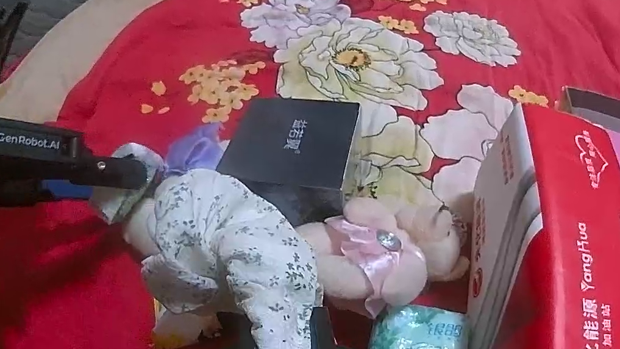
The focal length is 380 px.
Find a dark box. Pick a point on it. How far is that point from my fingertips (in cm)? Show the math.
Where the fingertips would meet: pixel (293, 323), depth ≈ 12.9 cm
Dark box: pixel (292, 151), depth ≈ 21.1 cm
Ahead = object depth - fingertip depth = 21.1 - 12.9 = 8.2 cm
Right of the fingertips ≈ 0.0 cm
Down from the fingertips ≈ -7.5 cm
Total distance = sqrt(ahead^2 + right^2 + down^2) = sqrt(8.2^2 + 0.0^2 + (-7.5)^2) = 11.1 cm
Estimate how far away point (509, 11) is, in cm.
35.8
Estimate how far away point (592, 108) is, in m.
0.24
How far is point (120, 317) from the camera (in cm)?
23.1
